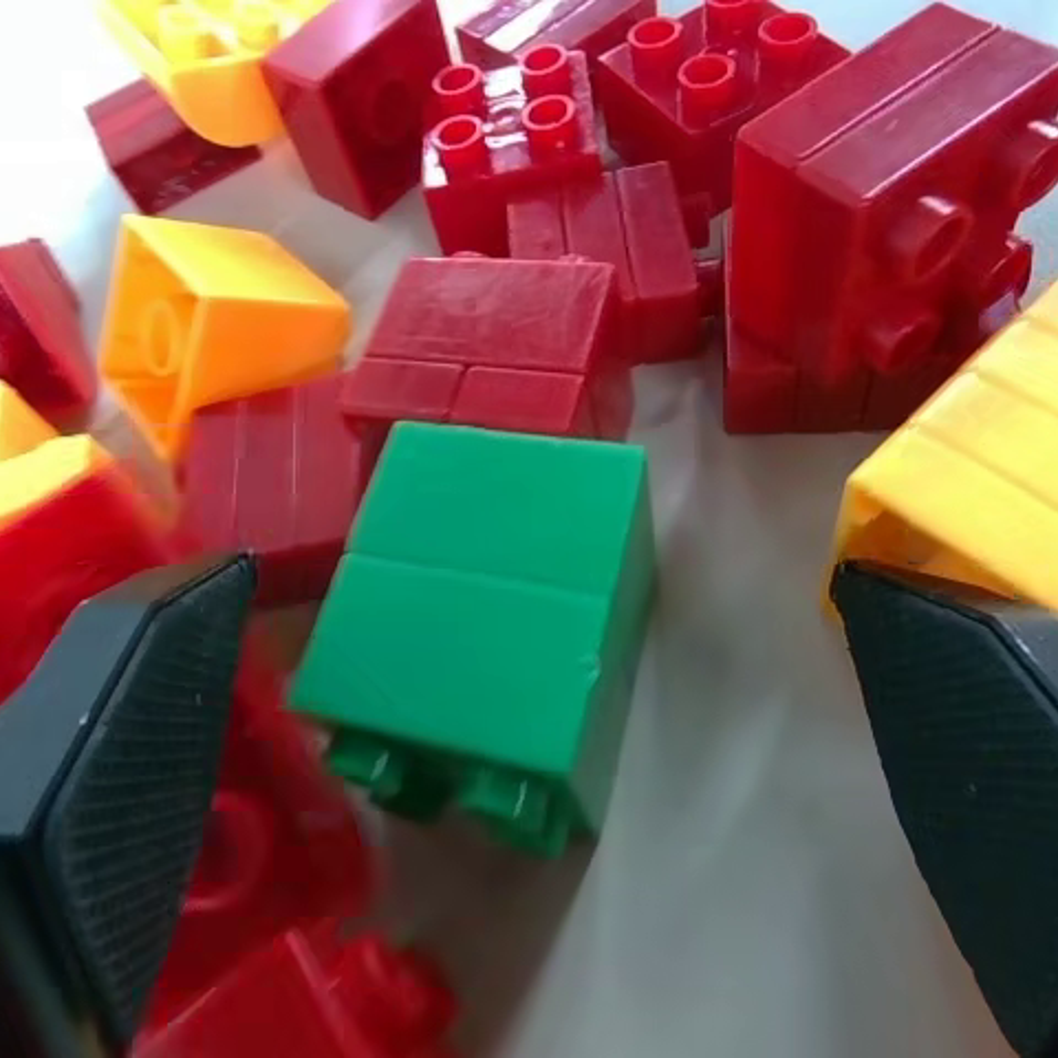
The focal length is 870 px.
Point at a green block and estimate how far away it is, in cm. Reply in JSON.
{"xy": [486, 627], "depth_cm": 9.2}
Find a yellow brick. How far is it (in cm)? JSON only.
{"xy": [1050, 474], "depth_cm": 9.1}
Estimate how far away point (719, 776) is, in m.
0.105
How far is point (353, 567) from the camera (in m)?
0.100
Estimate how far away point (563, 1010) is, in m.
0.095
